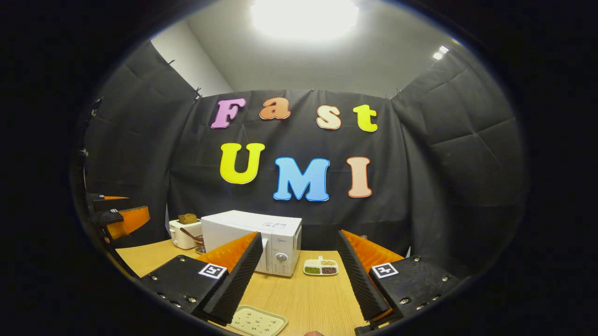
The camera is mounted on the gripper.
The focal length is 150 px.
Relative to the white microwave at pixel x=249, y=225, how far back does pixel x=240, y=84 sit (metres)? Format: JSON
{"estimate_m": 1.825}
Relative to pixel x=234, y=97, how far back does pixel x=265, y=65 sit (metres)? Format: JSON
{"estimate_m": 0.768}
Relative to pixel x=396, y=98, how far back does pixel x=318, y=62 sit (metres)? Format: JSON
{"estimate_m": 0.831}
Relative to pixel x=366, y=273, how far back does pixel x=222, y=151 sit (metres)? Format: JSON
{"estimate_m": 0.912}
